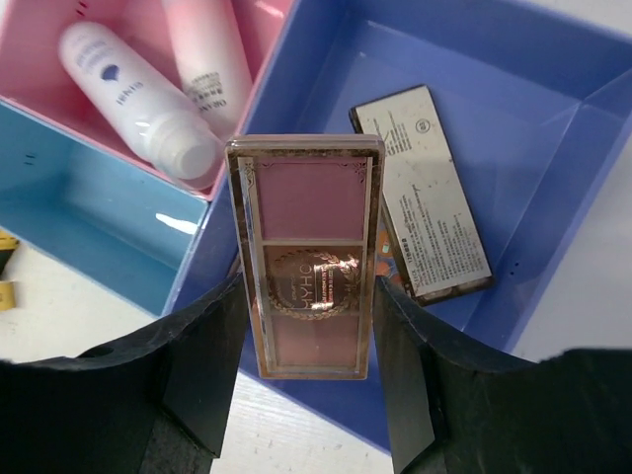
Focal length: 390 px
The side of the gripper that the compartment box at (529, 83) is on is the right.
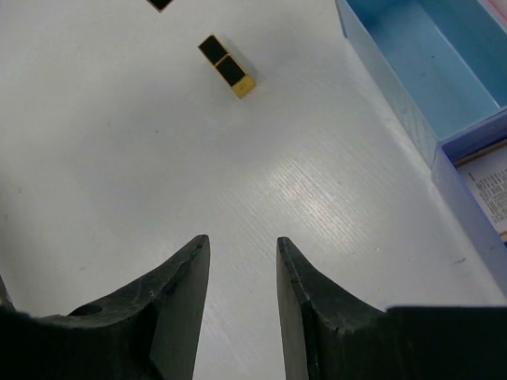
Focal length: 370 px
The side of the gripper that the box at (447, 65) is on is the right.
